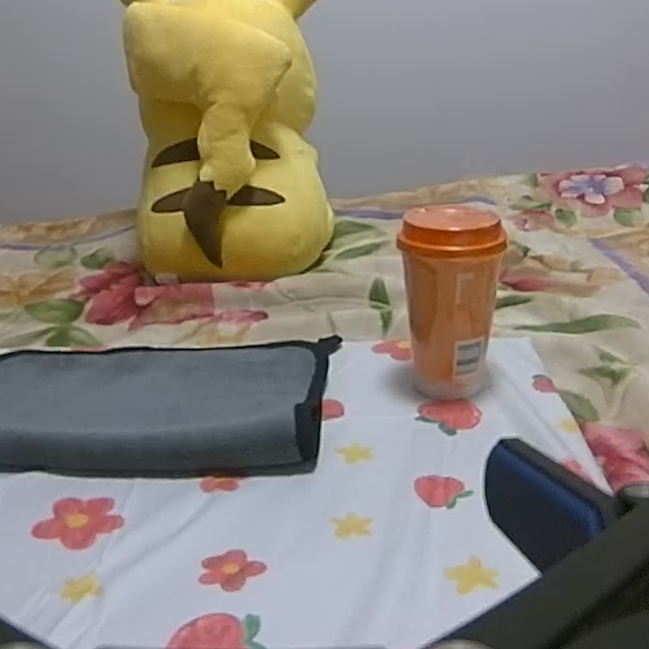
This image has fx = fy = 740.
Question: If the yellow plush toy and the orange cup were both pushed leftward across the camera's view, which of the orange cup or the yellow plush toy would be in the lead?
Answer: the yellow plush toy

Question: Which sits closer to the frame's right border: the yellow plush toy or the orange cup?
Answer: the orange cup

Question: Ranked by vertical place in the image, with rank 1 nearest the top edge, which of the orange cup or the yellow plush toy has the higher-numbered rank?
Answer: the orange cup

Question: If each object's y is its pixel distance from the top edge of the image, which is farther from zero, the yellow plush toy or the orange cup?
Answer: the orange cup

